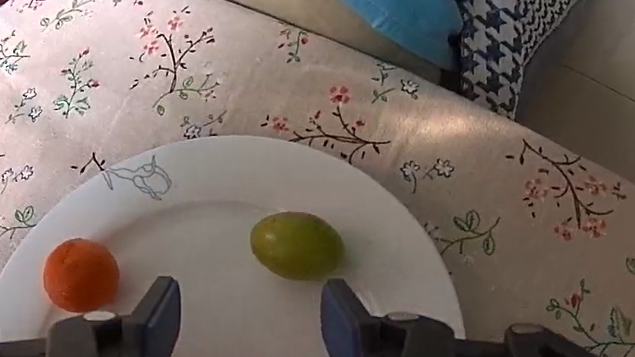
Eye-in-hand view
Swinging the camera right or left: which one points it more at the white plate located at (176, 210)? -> left
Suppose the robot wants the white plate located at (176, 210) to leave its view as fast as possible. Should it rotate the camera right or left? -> right
